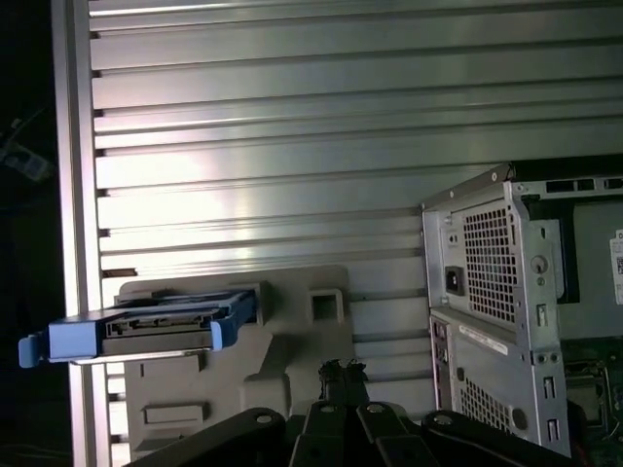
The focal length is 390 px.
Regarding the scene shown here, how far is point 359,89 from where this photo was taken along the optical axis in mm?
379

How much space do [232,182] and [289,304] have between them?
0.130 m

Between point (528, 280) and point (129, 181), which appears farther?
point (129, 181)

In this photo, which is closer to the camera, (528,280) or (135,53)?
(528,280)

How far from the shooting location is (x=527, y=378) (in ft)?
0.677

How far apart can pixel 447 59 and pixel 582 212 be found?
9.10 inches

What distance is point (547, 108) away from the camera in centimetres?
38.0

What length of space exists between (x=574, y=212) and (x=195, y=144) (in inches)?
12.51

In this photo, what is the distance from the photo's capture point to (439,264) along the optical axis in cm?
36.1

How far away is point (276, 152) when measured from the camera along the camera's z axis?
37.7 centimetres

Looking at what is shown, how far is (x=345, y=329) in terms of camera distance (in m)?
0.367

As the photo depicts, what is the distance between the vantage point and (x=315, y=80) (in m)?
0.379

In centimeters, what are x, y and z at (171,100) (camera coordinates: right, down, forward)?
(-13.8, -13.6, 37.8)

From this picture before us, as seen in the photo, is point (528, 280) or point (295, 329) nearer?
point (528, 280)

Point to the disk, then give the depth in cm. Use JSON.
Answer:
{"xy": [157, 326], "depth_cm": 21.8}

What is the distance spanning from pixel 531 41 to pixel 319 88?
0.218 m

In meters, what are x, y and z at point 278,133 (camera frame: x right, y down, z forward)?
(-0.032, -0.102, 0.377)

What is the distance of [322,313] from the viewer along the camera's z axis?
1.154 ft
